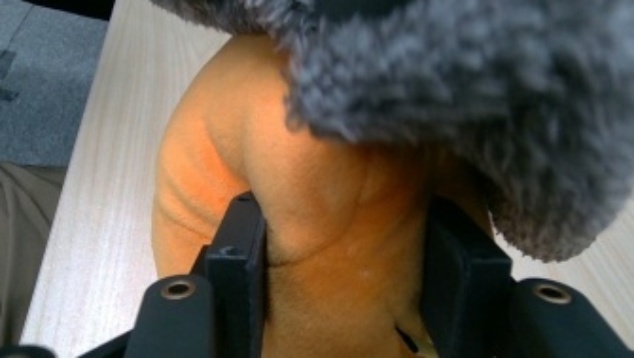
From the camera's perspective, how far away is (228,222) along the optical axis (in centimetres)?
8.1

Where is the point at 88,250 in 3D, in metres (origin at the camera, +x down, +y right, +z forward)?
(0.033, -0.105, 0.183)

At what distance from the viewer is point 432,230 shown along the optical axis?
8.7 centimetres

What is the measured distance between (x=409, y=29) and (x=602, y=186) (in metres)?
0.050

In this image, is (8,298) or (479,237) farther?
(8,298)

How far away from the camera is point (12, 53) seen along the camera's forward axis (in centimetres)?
125.2

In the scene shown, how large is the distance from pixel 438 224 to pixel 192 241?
5.8cm

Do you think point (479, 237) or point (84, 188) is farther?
point (84, 188)

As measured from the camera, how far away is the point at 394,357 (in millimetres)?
87

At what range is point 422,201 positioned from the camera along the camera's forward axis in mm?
89

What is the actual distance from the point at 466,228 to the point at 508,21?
0.039m

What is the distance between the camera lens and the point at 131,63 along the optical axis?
285 mm

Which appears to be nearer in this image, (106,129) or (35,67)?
(106,129)

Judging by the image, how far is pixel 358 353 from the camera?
0.275 feet

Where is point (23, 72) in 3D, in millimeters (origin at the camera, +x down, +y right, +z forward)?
(-320, -886, 1204)

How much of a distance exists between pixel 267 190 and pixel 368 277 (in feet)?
0.088

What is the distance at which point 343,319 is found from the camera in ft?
0.270
